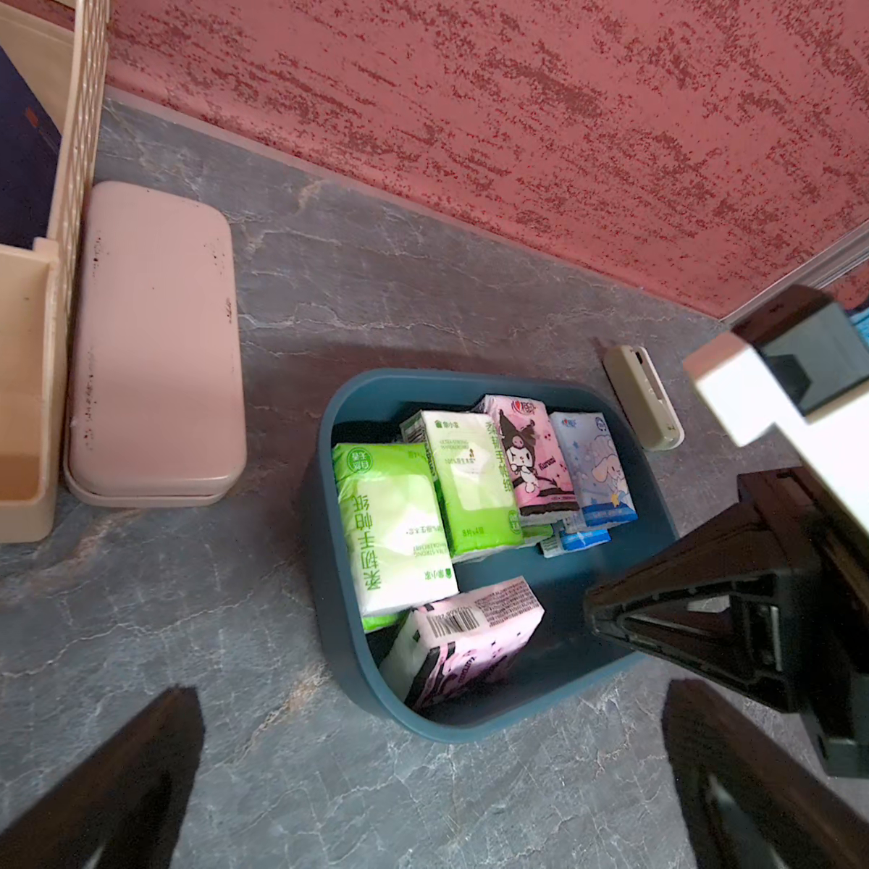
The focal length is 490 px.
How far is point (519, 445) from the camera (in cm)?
29.1
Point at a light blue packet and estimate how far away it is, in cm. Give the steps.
Location: (594, 466)
Edges: (576, 412), (612, 526)
Span in pixels = √((612 − 576)² + (526 − 412)²) = 120 px
Real span ≈ 7.5 cm
Distance from the camera = focal length × real span / span in pixels = 490 × 7.5 / 120 = 30.6 cm
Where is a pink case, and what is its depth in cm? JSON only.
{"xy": [154, 346], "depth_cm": 23.1}
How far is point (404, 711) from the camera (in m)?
0.18
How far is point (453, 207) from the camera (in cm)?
50.1
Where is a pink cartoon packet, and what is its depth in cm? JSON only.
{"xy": [527, 458], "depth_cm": 29.0}
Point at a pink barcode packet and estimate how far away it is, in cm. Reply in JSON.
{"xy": [463, 636], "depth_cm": 22.1}
